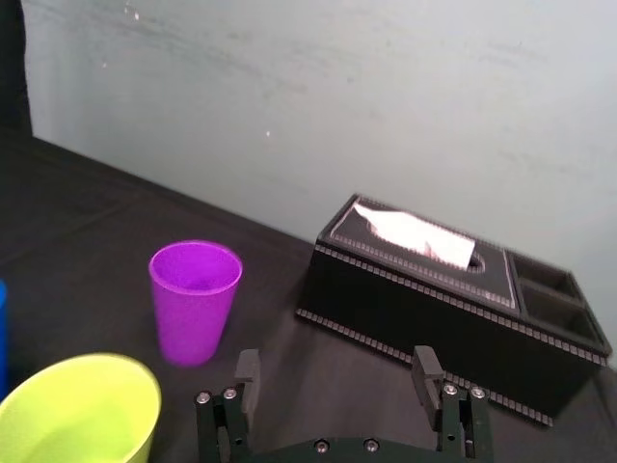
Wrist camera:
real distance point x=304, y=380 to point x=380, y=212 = 17.9 cm
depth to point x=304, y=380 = 30.8 cm
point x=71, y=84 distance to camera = 83.7 cm
